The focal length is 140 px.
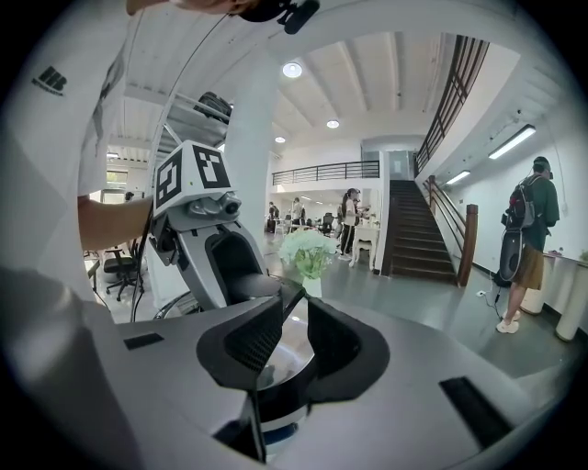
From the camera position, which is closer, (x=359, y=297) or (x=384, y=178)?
(x=359, y=297)

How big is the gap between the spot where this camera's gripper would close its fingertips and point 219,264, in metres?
0.123

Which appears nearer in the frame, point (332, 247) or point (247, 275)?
point (247, 275)

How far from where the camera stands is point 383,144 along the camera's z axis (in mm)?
5672

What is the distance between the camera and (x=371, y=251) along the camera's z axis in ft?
7.674

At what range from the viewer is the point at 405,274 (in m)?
1.930

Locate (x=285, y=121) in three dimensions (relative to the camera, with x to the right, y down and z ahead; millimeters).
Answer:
(-537, -5555, 6108)

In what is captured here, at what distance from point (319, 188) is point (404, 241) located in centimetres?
510.6

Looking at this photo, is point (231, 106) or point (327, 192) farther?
point (327, 192)

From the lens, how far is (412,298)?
51.92 inches

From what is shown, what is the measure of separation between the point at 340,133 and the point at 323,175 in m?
2.402

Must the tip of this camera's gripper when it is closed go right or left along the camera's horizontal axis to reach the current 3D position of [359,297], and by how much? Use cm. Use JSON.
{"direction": "right", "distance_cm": 78.9}

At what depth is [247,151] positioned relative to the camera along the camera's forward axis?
32.62 inches

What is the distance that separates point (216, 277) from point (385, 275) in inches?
100.86

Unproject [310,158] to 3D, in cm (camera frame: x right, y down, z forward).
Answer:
(77.4, -383.3, 700.4)

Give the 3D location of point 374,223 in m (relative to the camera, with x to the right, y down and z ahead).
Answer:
(1.466, -0.109, 2.391)

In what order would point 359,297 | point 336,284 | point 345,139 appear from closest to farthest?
point 359,297 → point 336,284 → point 345,139

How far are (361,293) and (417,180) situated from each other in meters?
5.224

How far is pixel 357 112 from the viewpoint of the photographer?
5.305 meters

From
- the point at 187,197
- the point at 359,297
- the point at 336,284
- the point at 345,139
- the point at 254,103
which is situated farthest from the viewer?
the point at 345,139

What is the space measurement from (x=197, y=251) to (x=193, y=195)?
55 mm

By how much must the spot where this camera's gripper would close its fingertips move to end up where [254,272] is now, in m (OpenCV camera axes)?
(-0.051, 0.006, 0.077)

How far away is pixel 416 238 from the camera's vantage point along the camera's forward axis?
239.1cm

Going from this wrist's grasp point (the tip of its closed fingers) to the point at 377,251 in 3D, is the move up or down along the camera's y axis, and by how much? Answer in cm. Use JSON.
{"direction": "down", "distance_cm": 32.7}

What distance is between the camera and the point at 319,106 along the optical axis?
5.074 meters

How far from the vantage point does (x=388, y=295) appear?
149.7 cm

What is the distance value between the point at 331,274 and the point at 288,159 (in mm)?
7226
